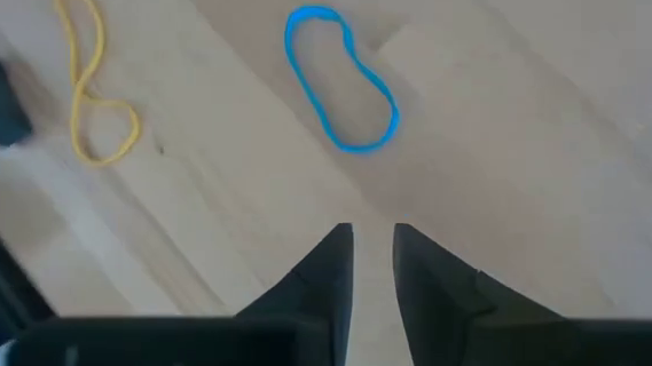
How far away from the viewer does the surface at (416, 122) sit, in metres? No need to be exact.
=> 0.16 metres
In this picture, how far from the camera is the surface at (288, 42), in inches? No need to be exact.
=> 7 inches
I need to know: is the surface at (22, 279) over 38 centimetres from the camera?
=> no
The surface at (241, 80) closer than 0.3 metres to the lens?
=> yes
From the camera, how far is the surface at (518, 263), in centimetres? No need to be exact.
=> 15 centimetres
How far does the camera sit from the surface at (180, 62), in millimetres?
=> 191 millimetres
